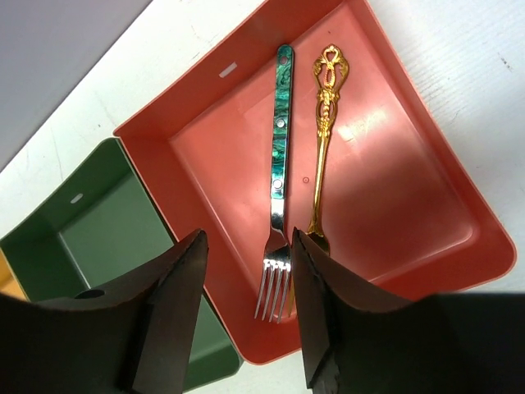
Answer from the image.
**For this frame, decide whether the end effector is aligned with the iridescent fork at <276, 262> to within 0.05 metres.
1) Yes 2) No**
2

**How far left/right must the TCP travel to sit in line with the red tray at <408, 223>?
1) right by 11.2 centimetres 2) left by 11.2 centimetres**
1

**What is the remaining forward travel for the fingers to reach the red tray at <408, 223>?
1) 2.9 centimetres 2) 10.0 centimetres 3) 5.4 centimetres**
3

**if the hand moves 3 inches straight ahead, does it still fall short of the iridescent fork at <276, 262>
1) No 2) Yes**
1

